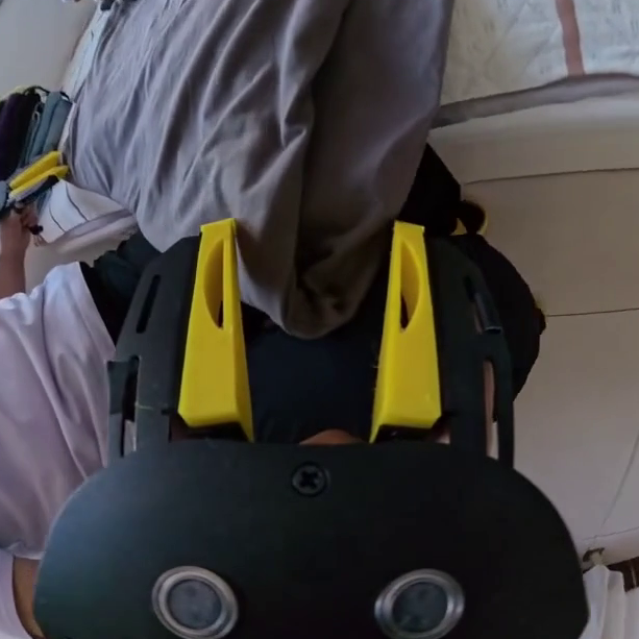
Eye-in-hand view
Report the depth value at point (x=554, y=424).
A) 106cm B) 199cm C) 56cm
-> C)
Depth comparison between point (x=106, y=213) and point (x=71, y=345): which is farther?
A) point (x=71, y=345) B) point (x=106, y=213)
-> B)
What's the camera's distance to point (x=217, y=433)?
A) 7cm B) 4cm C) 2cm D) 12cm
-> A)
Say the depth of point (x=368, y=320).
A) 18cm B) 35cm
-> A)
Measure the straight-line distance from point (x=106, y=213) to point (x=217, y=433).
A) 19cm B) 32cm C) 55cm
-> C)
